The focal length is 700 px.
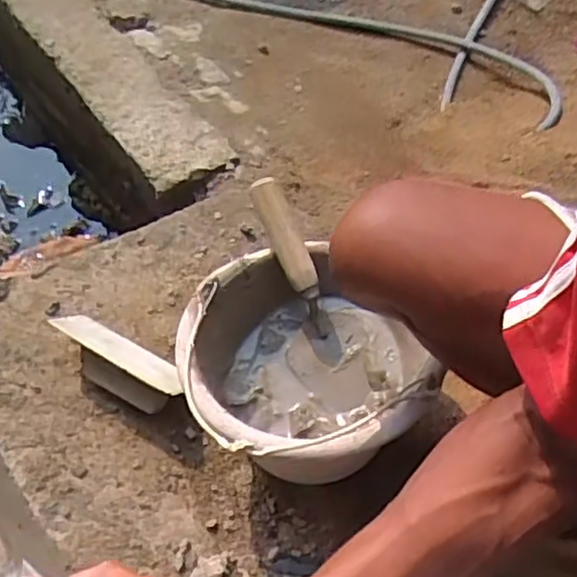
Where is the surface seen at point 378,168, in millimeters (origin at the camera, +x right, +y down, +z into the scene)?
(137, -181, 1051)

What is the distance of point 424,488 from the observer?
1.449ft

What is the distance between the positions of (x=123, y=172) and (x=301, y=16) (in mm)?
464

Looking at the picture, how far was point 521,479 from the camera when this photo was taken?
0.424 metres

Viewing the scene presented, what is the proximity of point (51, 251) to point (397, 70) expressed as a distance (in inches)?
29.53

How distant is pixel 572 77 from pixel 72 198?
970 mm

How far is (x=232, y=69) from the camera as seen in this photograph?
46.58 inches

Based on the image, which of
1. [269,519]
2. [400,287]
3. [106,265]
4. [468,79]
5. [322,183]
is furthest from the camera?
[468,79]

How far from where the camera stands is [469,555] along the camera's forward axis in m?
0.424

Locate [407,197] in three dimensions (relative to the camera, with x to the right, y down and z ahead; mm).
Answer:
(88, -67, 512)

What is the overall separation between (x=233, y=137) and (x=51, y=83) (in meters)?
0.370

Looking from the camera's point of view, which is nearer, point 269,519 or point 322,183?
point 269,519

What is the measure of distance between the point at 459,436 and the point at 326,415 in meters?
0.259

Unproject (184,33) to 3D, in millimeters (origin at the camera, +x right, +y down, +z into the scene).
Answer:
(-183, -448, 1235)

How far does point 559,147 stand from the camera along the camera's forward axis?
0.952 metres

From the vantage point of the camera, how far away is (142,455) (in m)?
0.749

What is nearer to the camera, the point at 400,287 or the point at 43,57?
the point at 400,287

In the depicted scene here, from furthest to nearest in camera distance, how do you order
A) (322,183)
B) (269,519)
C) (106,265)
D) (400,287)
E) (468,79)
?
(468,79), (322,183), (106,265), (269,519), (400,287)

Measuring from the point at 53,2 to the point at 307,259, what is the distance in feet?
2.672

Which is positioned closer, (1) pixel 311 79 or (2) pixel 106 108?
(2) pixel 106 108

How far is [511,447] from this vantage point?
1.393 ft

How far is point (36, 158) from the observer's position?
4.953 feet

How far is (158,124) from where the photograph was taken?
1048 millimetres
